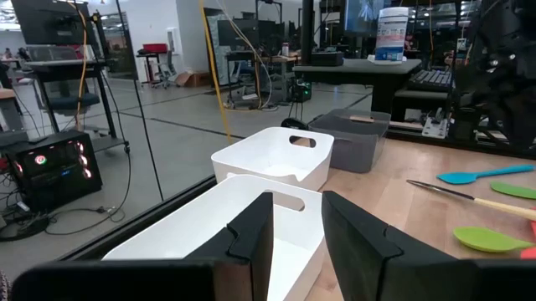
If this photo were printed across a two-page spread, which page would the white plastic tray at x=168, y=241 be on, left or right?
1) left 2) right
1)
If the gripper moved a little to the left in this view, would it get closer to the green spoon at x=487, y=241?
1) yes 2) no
2)
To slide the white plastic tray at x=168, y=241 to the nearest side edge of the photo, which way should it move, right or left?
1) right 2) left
2)
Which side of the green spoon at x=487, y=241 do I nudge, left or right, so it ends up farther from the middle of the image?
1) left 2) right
1)
